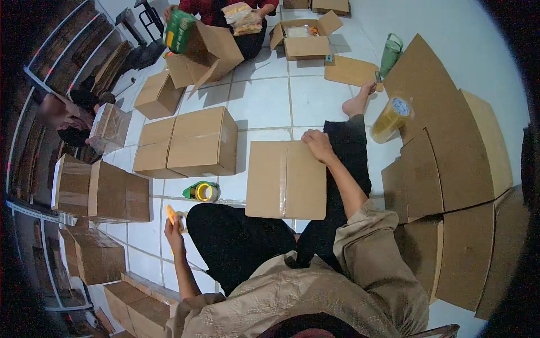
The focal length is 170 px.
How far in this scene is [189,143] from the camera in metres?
0.570

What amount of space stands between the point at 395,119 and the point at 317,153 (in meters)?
0.346

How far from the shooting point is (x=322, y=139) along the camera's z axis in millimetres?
451

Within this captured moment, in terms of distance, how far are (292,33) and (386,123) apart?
70.9 cm

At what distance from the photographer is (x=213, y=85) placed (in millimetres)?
841

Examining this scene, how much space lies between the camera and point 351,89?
73.6cm

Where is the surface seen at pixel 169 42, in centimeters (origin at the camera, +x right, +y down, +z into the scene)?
(-47.3, -58.6, 54.4)

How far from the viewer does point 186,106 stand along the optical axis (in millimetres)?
834

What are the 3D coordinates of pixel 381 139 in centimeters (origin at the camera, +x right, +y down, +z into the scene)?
(46.3, -12.0, 61.6)

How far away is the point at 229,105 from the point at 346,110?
551mm

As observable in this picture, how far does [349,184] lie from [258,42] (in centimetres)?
97.6

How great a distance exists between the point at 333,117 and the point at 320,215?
0.457 m

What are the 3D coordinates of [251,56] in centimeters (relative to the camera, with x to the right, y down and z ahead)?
(-11.6, -67.3, 88.5)

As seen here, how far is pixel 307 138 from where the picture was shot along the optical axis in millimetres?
458

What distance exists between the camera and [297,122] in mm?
728

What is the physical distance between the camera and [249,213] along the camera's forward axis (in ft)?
1.573

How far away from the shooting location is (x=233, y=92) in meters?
0.826

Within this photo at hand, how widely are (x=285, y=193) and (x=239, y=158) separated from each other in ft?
1.058
